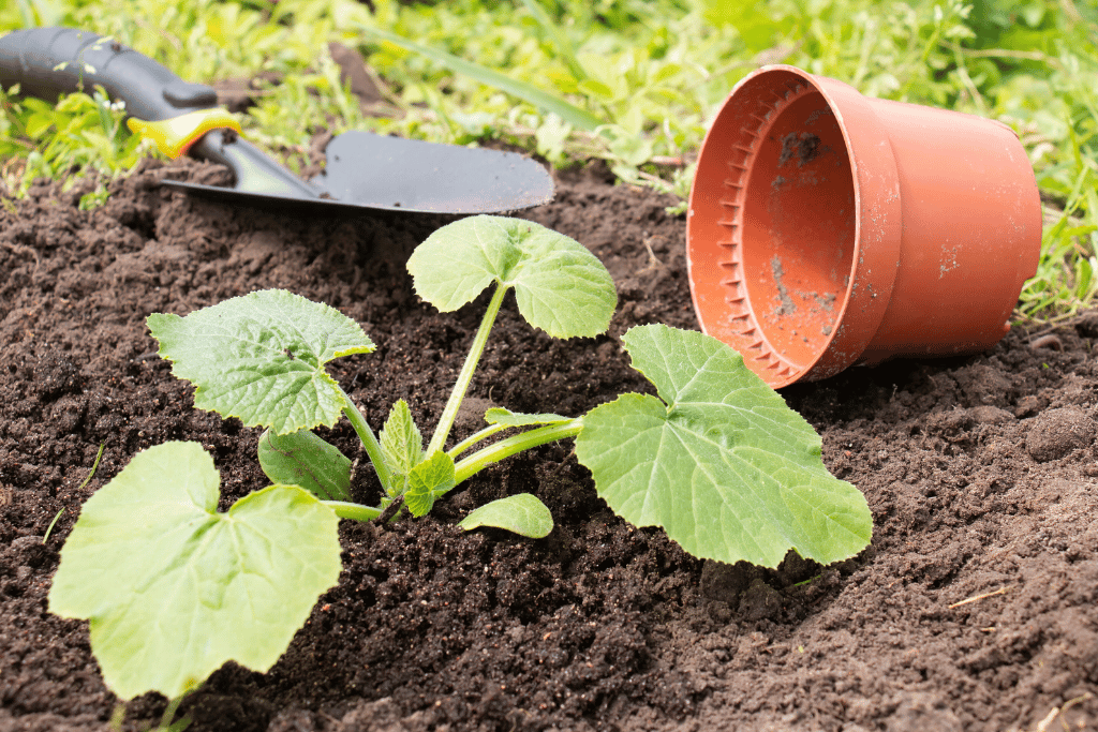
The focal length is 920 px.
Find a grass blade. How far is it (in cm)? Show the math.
Location: (495, 80)
Opposite edges: (364, 26), (598, 124)
Apparent size = sqrt((598 - 364)^2 + (124 - 26)^2) = 254 px
Real size: about 12.4 cm
Distance = focal length * real size / apparent size = 920 * 12.4 / 254 = 44.9 cm
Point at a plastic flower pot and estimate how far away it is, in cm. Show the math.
Location: (855, 227)
Opposite edges: (690, 218), (1039, 237)
Apparent size = sqrt((1039 - 690)^2 + (237 - 218)^2) = 350 px
Real size: about 12.3 cm
Distance = focal length * real size / apparent size = 920 * 12.3 / 350 = 32.3 cm
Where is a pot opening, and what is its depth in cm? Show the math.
Location: (792, 222)
Opposite edges: (790, 75), (795, 369)
Apparent size = sqrt((795 - 790)^2 + (369 - 75)^2) = 294 px
Real size: about 12.0 cm
Distance = focal length * real size / apparent size = 920 * 12.0 / 294 = 37.6 cm
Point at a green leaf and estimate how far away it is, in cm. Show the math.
Location: (718, 459)
Opposite edges: (624, 396), (857, 551)
Apparent size = sqrt((857 - 624)^2 + (551 - 396)^2) = 280 px
Real size: about 7.8 cm
Distance = focal length * real size / apparent size = 920 * 7.8 / 280 = 25.6 cm
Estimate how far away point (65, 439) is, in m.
0.28
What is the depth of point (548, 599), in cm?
25.6
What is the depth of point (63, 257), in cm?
33.6
